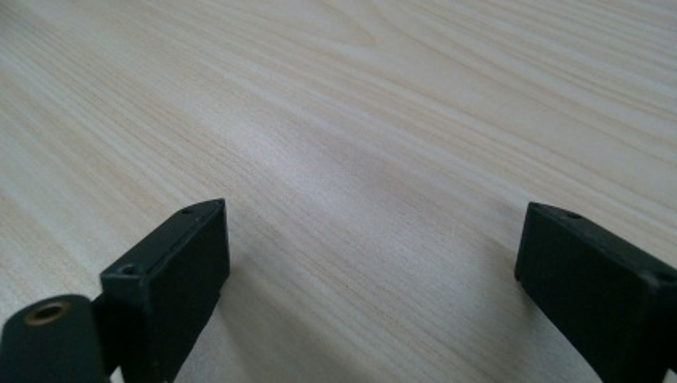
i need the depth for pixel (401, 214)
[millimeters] 111 millimeters
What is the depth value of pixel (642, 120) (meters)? 0.129 meters
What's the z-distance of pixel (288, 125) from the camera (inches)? 5.0 inches
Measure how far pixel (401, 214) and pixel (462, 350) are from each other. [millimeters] 42 millimeters
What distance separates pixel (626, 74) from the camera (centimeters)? 14.0 centimeters
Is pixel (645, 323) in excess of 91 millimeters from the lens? no
